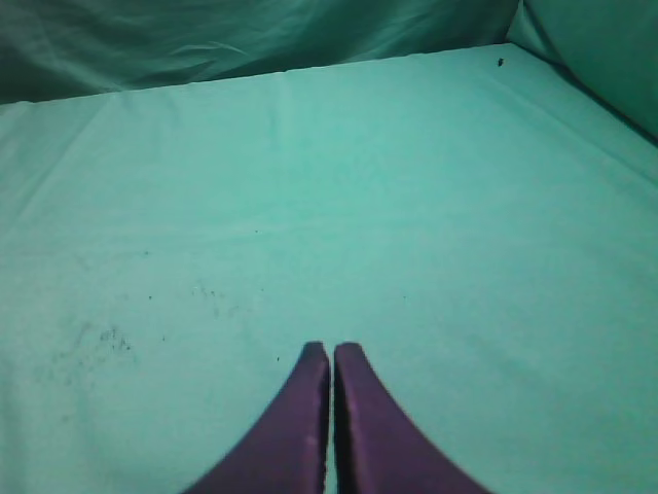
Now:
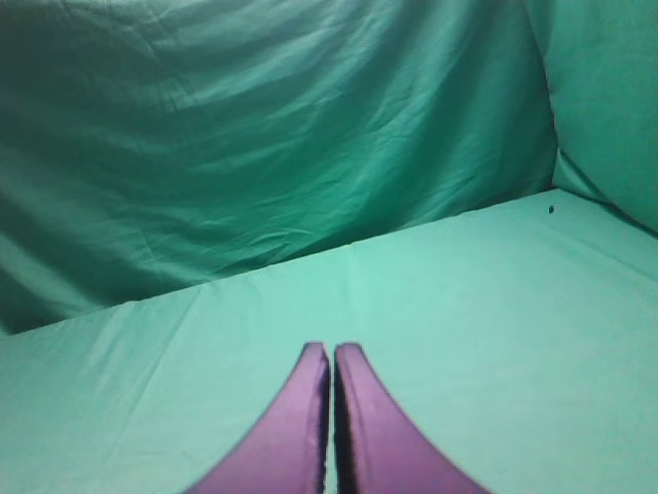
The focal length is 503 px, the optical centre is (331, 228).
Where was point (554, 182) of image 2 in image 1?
[509, 35]
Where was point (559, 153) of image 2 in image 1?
[521, 4]
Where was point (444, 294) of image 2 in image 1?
[378, 134]
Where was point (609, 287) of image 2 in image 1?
[543, 144]
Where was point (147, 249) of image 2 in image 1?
[45, 41]
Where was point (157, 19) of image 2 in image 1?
out of view
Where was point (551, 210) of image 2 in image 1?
[500, 63]
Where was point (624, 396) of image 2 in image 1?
[536, 245]
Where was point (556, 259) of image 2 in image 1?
[497, 112]
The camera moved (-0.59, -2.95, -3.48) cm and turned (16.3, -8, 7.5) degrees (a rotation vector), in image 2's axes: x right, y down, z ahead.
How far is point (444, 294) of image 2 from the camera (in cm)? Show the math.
In image 1: (378, 134)
Lens distortion: small
Corrected for the turn = (378, 134) rotated by (-16.3, 8, -7.5) degrees = (446, 268)
Disparity in y = 268 - 294 = -26 px
Pixels from centre = 268 - 228 = 40 px
Depth = (focal length * move down - pixels from centre * move ahead) / disparity = (503 * (-2.95) - 40 * (-3.48)) / (-26) = (-1483.85 - (-139.2)) / (-26) = -1344.65 / (-26) = 51.7 cm
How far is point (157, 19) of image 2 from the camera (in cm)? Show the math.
In image 1: out of view, so can't triangulate
Depth by eye: about 63.4 cm
